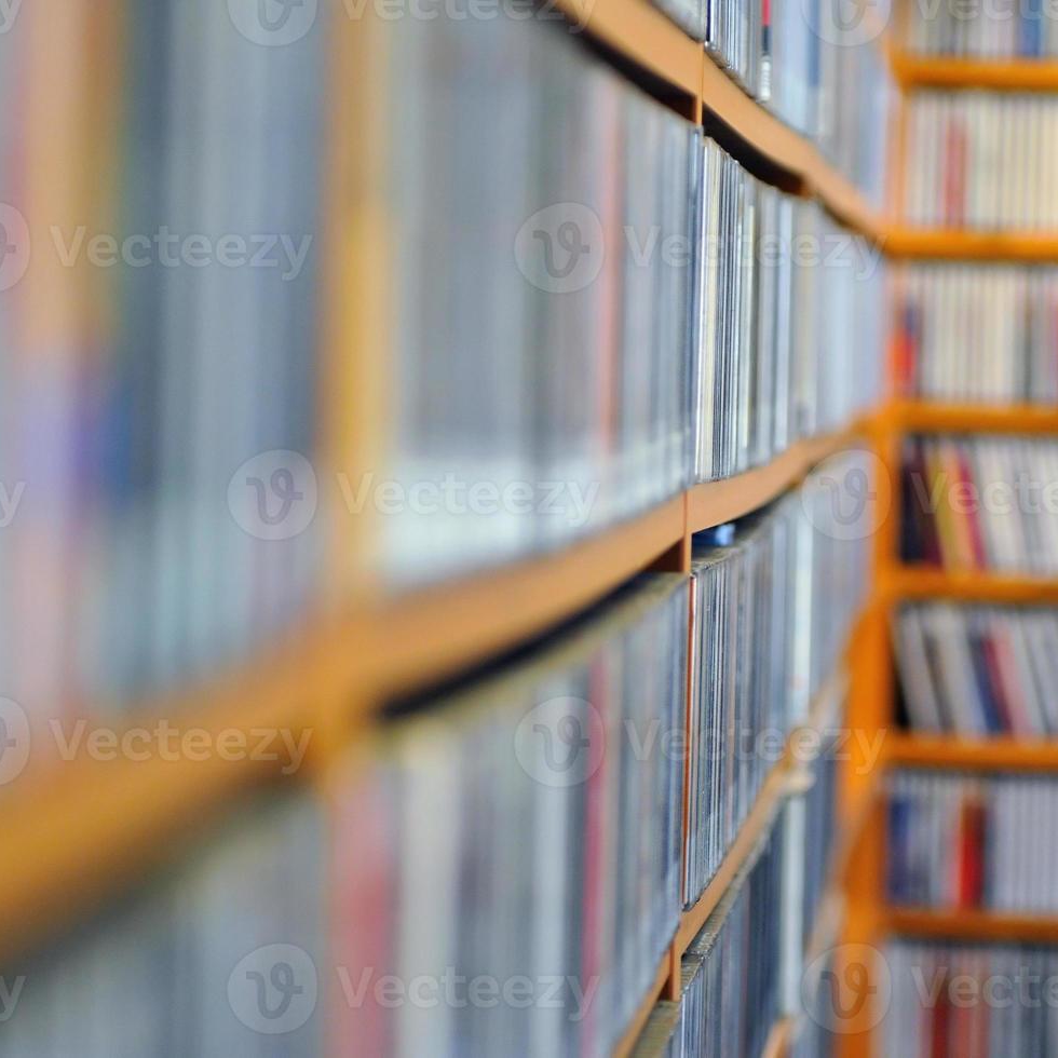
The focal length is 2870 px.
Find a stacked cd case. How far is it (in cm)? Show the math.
Pixel: (527, 301)
Opposite edges: (509, 559), (542, 24)
Size in pixels = sqrt((542 - 509)^2 + (559 - 24)^2) = 536 px
Real size ≈ 12.7 cm
Distance = focal length * real size / size in pixels = 2870 * 12.7 / 536 = 68.0 cm
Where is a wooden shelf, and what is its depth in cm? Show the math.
Pixel: (497, 608)
Opposite edges: (335, 668), (686, 528)
Size in pixels = sqrt((686 - 335)^2 + (668 - 528)^2) = 378 px
Real size ≈ 8.5 cm
Distance = focal length * real size / size in pixels = 2870 * 8.5 / 378 = 64.5 cm
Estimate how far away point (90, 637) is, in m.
0.48
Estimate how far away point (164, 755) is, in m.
0.50
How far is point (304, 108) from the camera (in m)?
0.54
